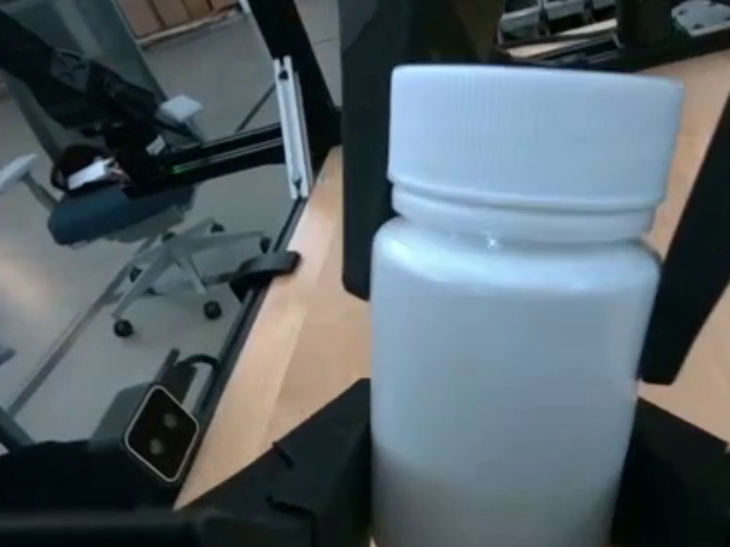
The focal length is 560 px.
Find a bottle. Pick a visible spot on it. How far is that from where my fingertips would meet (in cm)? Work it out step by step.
Where the fingertips would meet: at (478, 399), depth: about 10.9 cm
Bottle: at (515, 266), depth: about 6.5 cm
Forward = object depth - fingertip depth = 6.5 - 10.9 = -4.4 cm
Right of the fingertips: about 0.0 cm
Down from the fingertips: about -2.3 cm
Straight-line distance = sqrt(forward^2 + right^2 + down^2) = sqrt((-4.4)^2 + 0.0^2 + (-2.3)^2) = 5.0 cm
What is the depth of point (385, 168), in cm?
8.1
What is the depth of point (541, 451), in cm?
7.2
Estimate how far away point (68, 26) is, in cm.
181.6
